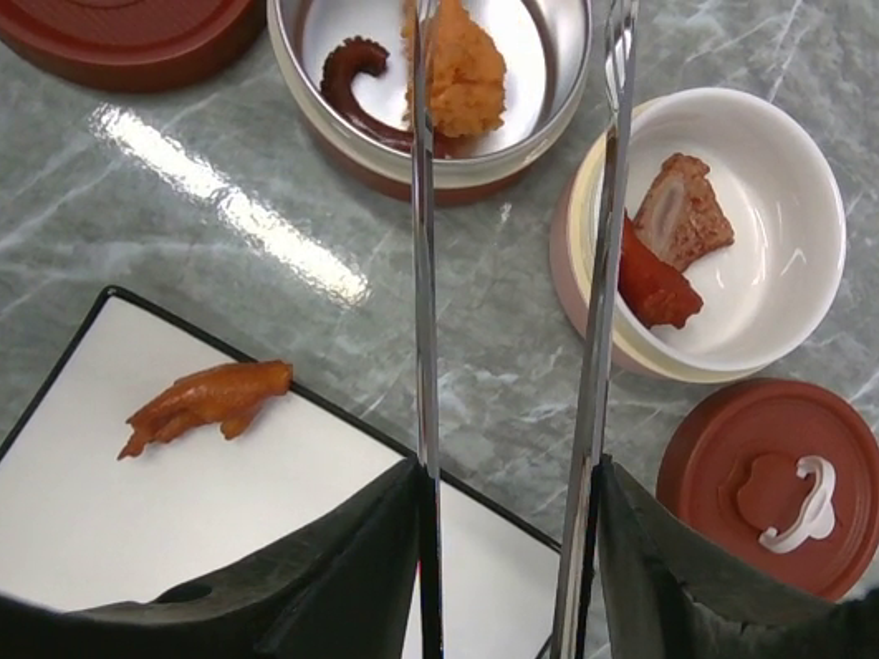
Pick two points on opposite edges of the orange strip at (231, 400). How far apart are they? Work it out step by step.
Physical span ≈ 5.5 cm
Endpoints: (128, 419), (289, 390)
Span in pixels = √((289 - 128)² + (419 - 390)²) = 164 px
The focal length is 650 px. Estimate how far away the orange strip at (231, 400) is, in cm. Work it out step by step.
Depth = focal length · physical span / span in pixels = 650 · 5.5 / 164 = 21.8 cm
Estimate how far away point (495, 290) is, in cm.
28.6
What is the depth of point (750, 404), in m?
0.299
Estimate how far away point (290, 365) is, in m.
0.240
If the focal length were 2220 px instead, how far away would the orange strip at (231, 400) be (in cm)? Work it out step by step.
Depth = focal length · physical span / span in pixels = 2220 · 5.5 / 164 = 74.5 cm
